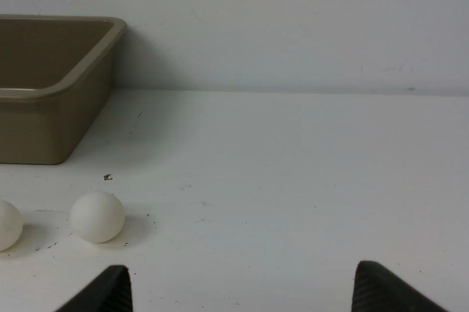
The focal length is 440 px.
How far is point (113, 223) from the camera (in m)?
0.34
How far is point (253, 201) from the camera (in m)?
0.39
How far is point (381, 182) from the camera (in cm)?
41.4
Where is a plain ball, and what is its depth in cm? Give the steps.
Location: (97, 216)
Edges: (76, 233), (120, 200)
Size in pixels = √((120 - 76)² + (233 - 200)²) = 55 px
Physical size ≈ 4.1 cm
Depth = focal length × physical size / size in pixels = 440 × 4.1 / 55 = 32.8 cm
